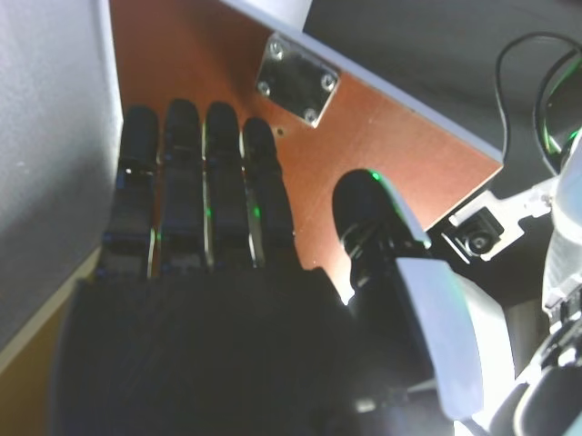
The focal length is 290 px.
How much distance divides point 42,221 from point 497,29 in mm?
692

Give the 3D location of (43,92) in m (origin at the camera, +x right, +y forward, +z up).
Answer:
(-0.143, 0.157, 0.082)

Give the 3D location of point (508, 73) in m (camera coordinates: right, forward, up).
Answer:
(0.392, 0.499, 0.292)

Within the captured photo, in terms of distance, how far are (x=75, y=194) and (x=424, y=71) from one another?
2.033 ft

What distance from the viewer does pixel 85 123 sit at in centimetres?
19.8

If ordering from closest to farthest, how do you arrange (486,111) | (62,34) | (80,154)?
(62,34) → (80,154) → (486,111)

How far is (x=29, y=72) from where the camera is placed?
0.144 metres

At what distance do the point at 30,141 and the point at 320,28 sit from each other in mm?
607

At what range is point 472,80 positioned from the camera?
53.1 centimetres

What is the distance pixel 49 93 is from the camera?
0.527 ft

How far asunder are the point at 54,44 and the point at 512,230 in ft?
1.149

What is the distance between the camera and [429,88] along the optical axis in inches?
22.52

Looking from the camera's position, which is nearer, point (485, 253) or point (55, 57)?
point (55, 57)

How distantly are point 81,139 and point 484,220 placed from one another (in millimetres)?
329

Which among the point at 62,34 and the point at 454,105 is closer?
the point at 62,34

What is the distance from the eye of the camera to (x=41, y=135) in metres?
0.172

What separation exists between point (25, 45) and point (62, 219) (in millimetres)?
142

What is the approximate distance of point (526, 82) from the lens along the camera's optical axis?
1.622 feet

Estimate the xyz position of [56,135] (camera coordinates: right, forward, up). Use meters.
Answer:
(-0.155, 0.183, 0.065)

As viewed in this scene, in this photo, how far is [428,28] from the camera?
0.512m

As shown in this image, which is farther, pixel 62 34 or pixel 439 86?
pixel 439 86

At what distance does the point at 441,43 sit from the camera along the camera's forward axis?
1.696 feet

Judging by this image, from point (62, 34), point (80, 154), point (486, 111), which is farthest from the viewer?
point (486, 111)
